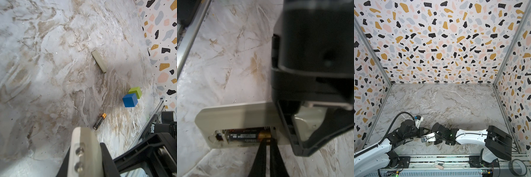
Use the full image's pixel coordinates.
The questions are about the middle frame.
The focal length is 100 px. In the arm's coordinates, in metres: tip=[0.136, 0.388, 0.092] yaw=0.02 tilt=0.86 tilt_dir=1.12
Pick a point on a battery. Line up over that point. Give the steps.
Battery: at (245, 136)
Spot straight below the gripper: (244, 133)
Gap right in the picture: about -0.018 m
Gap up in the picture: about 0.006 m (measured in the arm's xy plane; from this camera angle, the point appears below the landing spot)
Picture right, in the arm's axes = (cos(yaw), sin(yaw)) = (cos(0.02), sin(0.02)) = (1.000, 0.020)
Picture up, in the arm's axes = (-sin(yaw), cos(yaw)) = (-0.020, 1.000)
Move = gap right * picture right + gap up * picture up = -0.018 * (1.000, 0.020) + 0.006 * (-0.020, 1.000) = (-0.018, 0.006) m
New position = tip + move = (0.136, 0.388) + (-0.018, 0.006) = (0.118, 0.394) m
Length of the move = sqrt((-0.018)^2 + 0.006^2) = 0.019 m
Already lined up (within 0.02 m)? 0.019 < 0.02, so yes
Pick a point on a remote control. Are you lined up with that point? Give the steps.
Remote control: at (236, 113)
Spot straight below the gripper: (244, 133)
Gap right in the picture: about -0.030 m
Gap up in the picture: about 0.027 m
Picture right, in the arm's axes = (cos(yaw), sin(yaw)) = (cos(0.02), sin(0.02)) = (1.000, 0.020)
Picture up, in the arm's axes = (-sin(yaw), cos(yaw)) = (-0.020, 1.000)
Move = gap right * picture right + gap up * picture up = -0.030 * (1.000, 0.020) + 0.027 * (-0.020, 1.000) = (-0.031, 0.026) m
New position = tip + move = (0.136, 0.388) + (-0.031, 0.026) = (0.105, 0.414) m
Length of the move = sqrt((-0.031)^2 + 0.026^2) = 0.040 m
Lined up (within 0.02 m)? 0.040 >= 0.02, so no
